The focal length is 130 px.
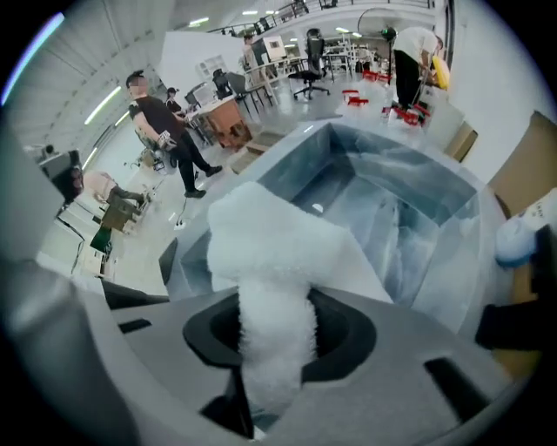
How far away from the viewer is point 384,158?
0.734ft

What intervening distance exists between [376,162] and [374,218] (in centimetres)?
12.9

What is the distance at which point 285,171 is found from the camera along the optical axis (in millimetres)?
245

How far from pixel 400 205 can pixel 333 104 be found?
2186 mm

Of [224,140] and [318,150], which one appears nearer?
[318,150]

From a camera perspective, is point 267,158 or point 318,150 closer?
point 267,158

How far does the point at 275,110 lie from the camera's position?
1.925m

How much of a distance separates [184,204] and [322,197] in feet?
6.946

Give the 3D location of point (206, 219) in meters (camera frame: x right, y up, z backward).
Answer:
(-0.119, -0.002, -0.200)

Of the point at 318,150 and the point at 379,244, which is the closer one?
the point at 379,244

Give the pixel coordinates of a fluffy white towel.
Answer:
(278, 253)

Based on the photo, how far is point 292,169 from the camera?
0.256 m

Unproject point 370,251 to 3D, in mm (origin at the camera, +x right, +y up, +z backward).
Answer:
(181, -64, -225)

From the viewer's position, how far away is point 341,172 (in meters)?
0.316

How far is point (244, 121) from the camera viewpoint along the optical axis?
1.789m

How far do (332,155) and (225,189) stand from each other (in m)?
0.282

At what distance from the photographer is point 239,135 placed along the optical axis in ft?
6.429

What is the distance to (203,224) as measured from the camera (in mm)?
197
